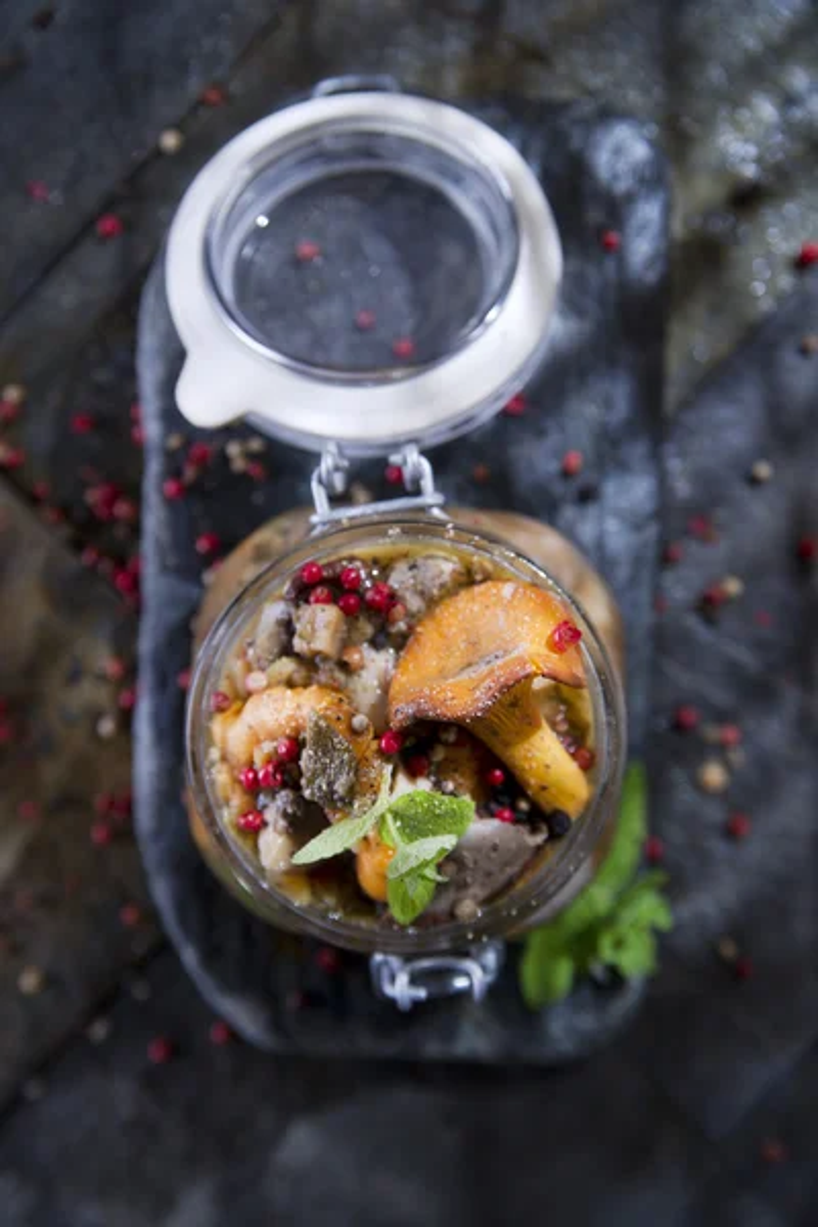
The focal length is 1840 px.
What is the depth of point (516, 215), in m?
0.440
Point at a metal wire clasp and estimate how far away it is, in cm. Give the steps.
Pixel: (338, 485)
Edge pixels: (313, 489), (434, 483)
Size in the image = √((434 - 313)² + (489 - 483)²) = 121 px
Physical size ≈ 2.8 cm
Depth = focal length × physical size / size in the image = 1840 × 2.8 / 121 = 42.6 cm
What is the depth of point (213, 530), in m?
0.473
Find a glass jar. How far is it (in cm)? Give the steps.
Pixel: (381, 401)
Edge pixels: (340, 82), (446, 990)
Size in the image = √((446 - 340)² + (990 - 82)²) = 914 px
Physical size ≈ 21.9 cm
Depth = focal length × physical size / size in the image = 1840 × 21.9 / 914 = 44.1 cm
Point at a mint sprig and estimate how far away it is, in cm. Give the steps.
Pixel: (602, 915)
Edge pixels: (536, 1009), (643, 767)
Size in the image = √((643 - 536)² + (1009 - 767)²) = 265 px
Physical size ≈ 6.6 cm
Depth = focal length × physical size / size in the image = 1840 × 6.6 / 265 = 45.8 cm
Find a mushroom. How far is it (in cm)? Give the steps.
Pixel: (495, 682)
Edge pixels: (446, 600), (577, 816)
Size in the image = √((577 - 446)² + (816 - 600)²) = 253 px
Physical size ≈ 5.1 cm
Depth = focal length × physical size / size in the image = 1840 × 5.1 / 253 = 37.1 cm
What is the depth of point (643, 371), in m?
0.475
